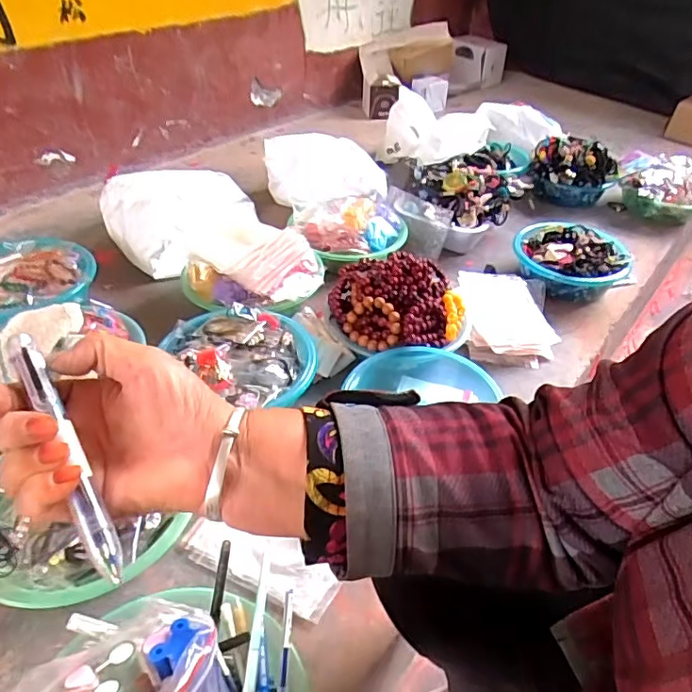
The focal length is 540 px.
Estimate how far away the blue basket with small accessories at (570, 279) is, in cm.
110.4
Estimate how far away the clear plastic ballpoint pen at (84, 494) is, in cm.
27.4
